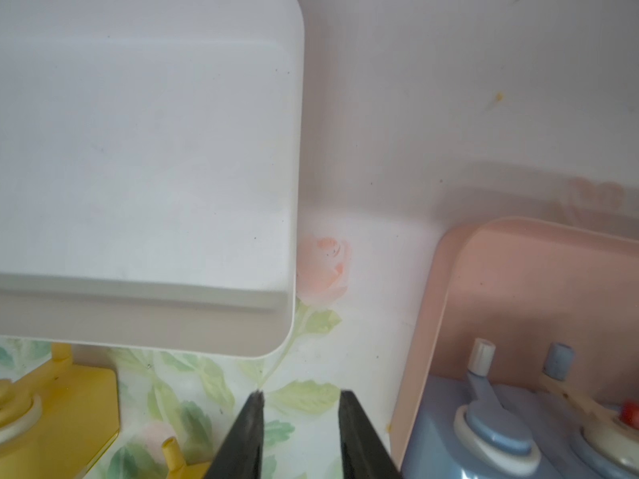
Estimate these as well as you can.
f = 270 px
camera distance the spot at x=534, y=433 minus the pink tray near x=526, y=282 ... -3.6 centimetres
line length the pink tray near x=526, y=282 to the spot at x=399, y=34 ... 16.7 centimetres
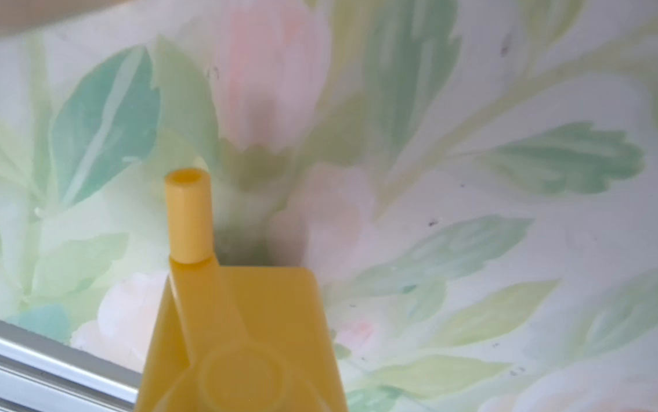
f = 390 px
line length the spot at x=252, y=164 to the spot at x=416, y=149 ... 4.8 centimetres
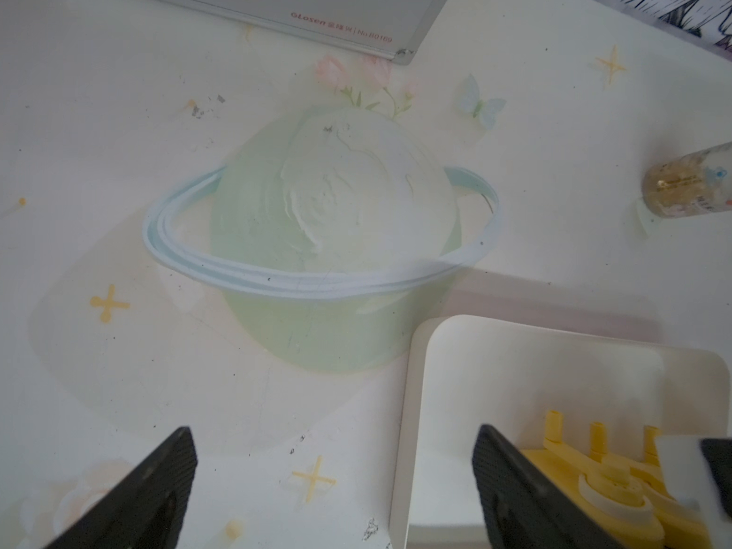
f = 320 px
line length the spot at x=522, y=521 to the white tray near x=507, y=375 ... 21.2 centimetres
